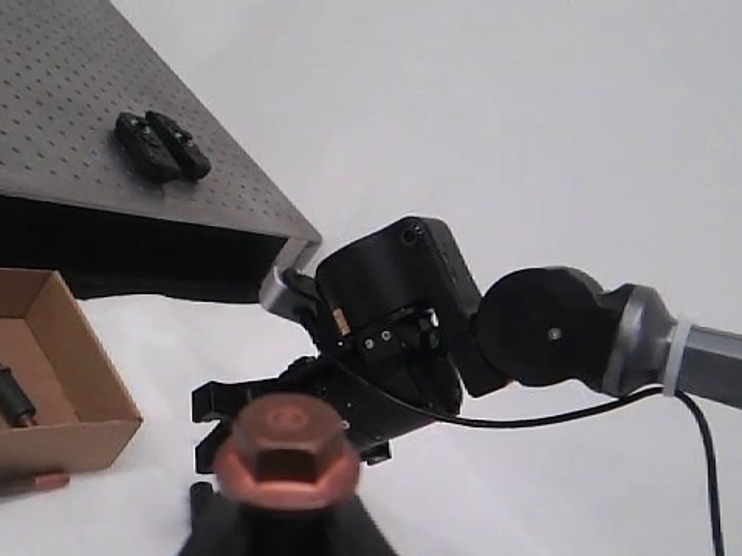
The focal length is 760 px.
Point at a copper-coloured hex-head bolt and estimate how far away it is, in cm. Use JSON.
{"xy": [287, 457], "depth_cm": 9.5}
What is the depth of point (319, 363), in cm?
44.1
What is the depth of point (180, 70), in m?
1.112
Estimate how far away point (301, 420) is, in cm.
10.0
